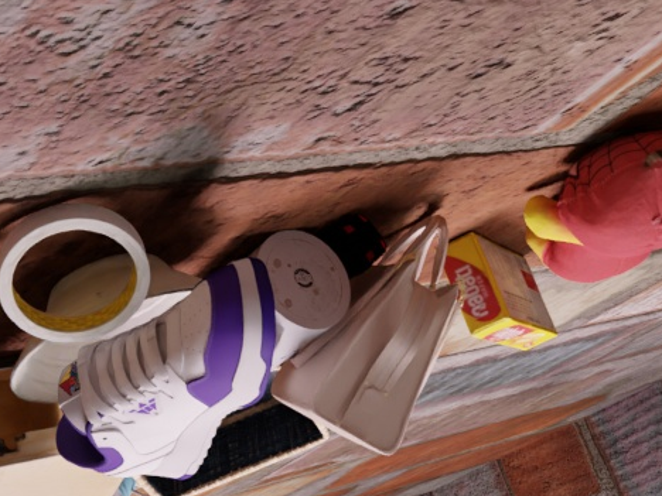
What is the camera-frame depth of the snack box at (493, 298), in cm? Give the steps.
Edges: (472, 232), (519, 349)
Real span across the line of sight: about 12.4 cm
Span in pixels = sqrt((519 - 472)^2 + (349 - 232)^2) = 126 px
Focal length: about 1300 px
Distance from the camera = focal length * real span / span in pixels = 1300 * 12.4 / 126 = 127.9 cm
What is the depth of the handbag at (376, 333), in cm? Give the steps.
Edges: (446, 223), (317, 425)
Real span across the line of sight: about 19.7 cm
Span in pixels = sqrt((446 - 317)^2 + (425 - 223)^2) = 240 px
Distance from the camera = focal length * real span / span in pixels = 1300 * 19.7 / 240 = 106.7 cm
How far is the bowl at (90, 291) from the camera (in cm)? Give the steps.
Edges: (11, 388), (164, 262)
Real span across the line of sight: about 14.3 cm
Span in pixels = sqrt((164 - 11)^2 + (388 - 262)^2) = 198 px
Distance from the camera = focal length * real span / span in pixels = 1300 * 14.3 / 198 = 93.9 cm
